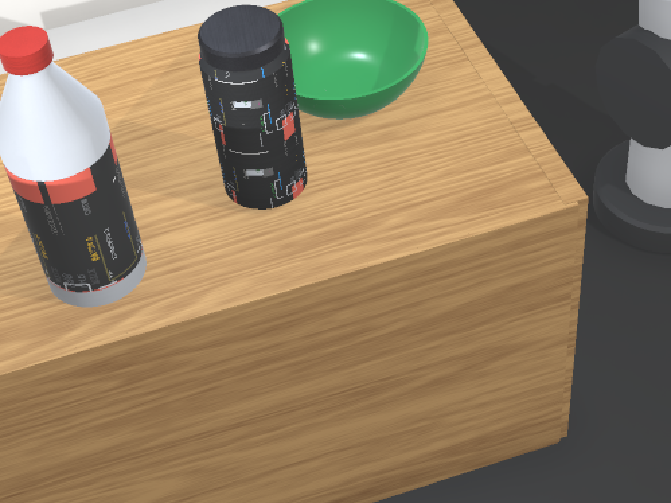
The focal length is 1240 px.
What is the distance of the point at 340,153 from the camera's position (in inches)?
36.19

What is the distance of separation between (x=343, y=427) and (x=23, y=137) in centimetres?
35.3

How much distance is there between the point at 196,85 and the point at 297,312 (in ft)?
0.787

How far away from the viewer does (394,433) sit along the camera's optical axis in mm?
981

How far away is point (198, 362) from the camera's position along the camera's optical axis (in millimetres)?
851

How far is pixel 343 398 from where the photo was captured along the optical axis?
0.929 meters

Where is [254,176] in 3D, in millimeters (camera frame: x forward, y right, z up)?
(854, -55, 51)

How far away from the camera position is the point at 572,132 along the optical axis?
4.389 feet

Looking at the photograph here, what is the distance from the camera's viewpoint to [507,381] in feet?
3.214

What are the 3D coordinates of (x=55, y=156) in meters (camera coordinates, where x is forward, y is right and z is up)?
(0.738, -0.166, 0.056)

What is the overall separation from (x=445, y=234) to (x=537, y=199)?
7.1 centimetres

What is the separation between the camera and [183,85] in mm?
992

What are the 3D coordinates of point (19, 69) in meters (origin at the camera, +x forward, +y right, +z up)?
(0.714, -0.181, 0.104)

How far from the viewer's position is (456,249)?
2.801 ft

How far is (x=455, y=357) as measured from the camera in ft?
3.073

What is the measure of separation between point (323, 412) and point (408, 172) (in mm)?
191
